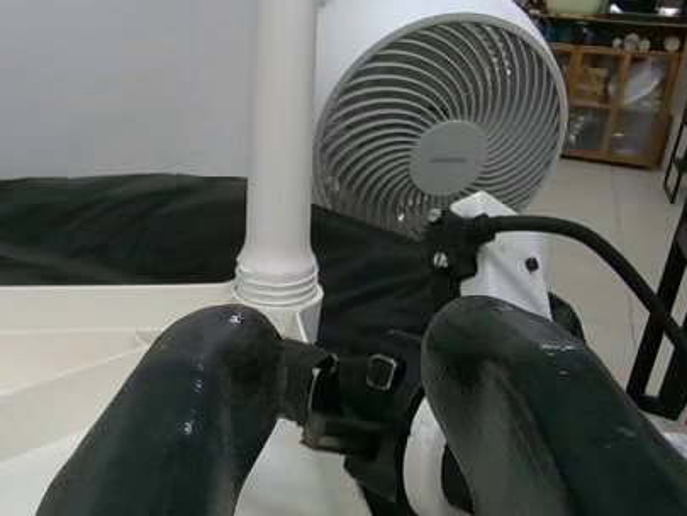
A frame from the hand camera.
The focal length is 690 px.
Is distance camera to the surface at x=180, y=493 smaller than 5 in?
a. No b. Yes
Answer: b
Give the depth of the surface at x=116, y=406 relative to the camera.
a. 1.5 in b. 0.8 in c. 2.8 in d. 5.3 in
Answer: c
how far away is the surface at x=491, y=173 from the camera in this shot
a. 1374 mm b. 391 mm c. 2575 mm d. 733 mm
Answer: d
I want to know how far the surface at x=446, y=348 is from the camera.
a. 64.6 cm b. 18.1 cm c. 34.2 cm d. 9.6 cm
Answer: d
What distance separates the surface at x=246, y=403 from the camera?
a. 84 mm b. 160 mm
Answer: a
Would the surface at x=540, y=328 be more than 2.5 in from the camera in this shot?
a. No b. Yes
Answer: b
